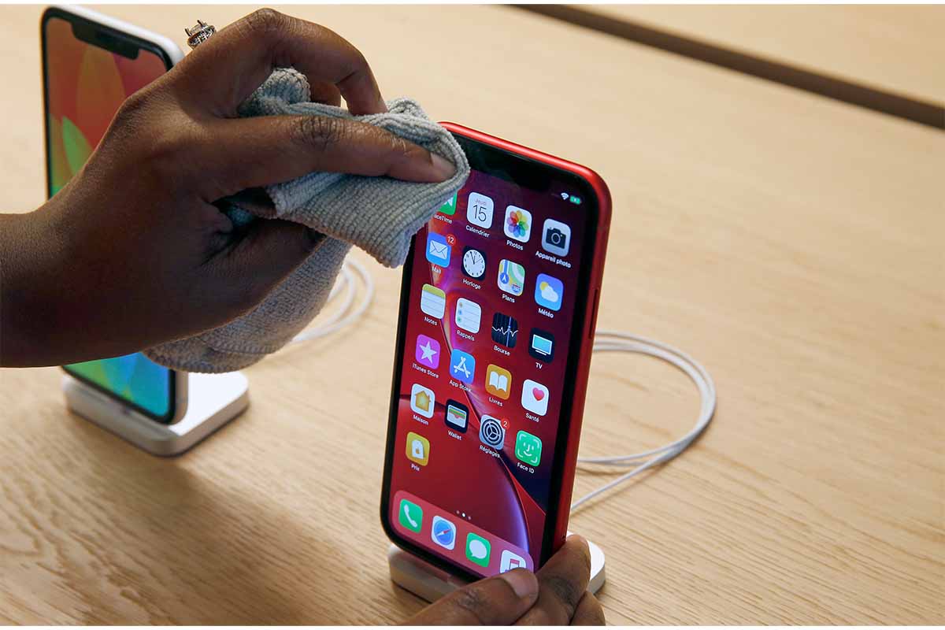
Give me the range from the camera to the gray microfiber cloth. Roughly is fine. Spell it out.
fifty-six centimetres
